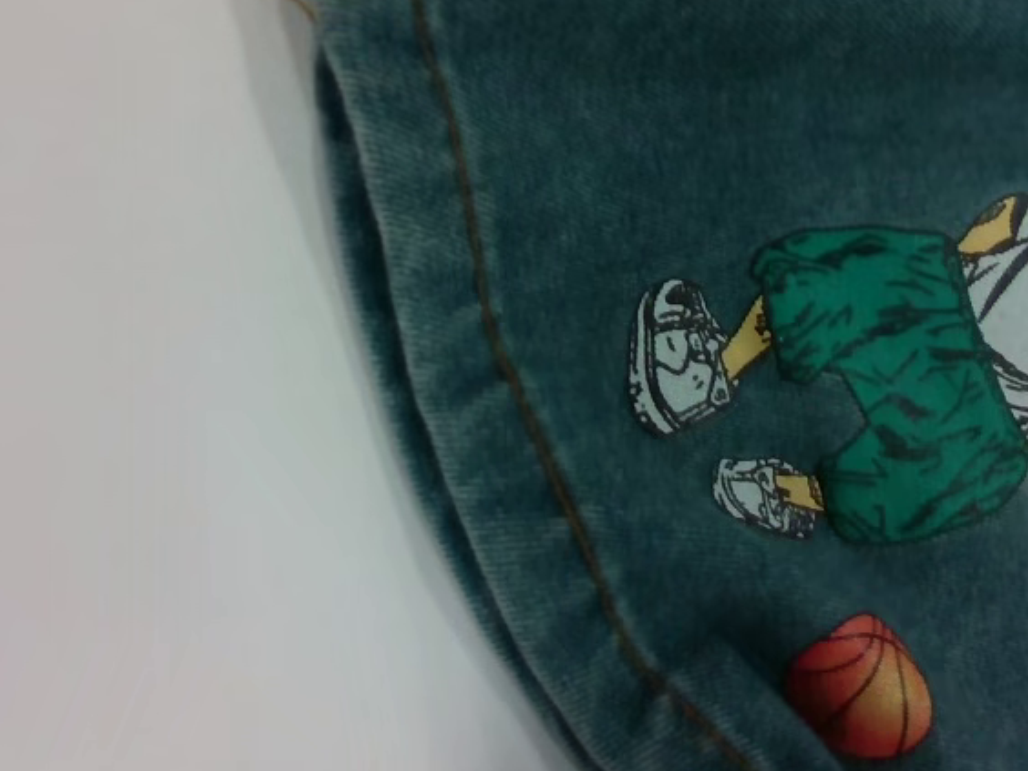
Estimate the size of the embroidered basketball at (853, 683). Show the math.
Actual size ≈ 2.4 cm
Opposite edges: (822, 640), (904, 754)
Size in the image = √((904 - 822)² + (754 - 640)²) = 140 px
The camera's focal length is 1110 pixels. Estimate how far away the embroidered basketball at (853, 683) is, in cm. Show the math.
Depth = focal length · actual size / size in the image = 1110 · 2.4 / 140 = 19.0 cm
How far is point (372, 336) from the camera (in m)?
0.167
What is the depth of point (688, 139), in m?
0.194
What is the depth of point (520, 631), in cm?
16.9
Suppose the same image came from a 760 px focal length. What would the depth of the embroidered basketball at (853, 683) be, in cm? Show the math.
Depth = focal length · actual size / size in the image = 760 · 2.4 / 140 = 13.0 cm
